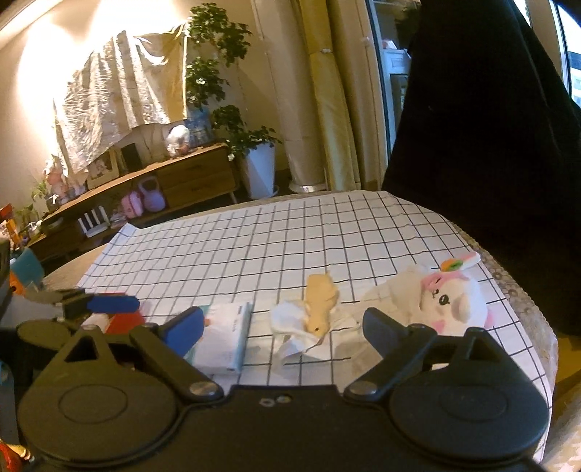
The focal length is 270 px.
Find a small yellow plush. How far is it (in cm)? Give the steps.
Pixel: (321, 301)
Opposite edges: (303, 302), (333, 307)
Size in pixels = sqrt((333 - 303)**2 + (307 - 302)**2) = 30 px
Actual size ~ 4.0 cm
Distance from the camera = focal length * actual size / size in pixels = 270 * 4.0 / 30 = 36.0 cm
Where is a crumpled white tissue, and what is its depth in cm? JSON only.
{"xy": [291, 323], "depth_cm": 31.1}
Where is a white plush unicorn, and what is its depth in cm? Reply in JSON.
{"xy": [450, 301], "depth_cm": 23.4}
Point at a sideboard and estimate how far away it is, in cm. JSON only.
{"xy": [196, 174], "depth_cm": 156.9}
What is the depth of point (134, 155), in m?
1.618
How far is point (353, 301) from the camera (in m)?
0.349
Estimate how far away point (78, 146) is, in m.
1.366
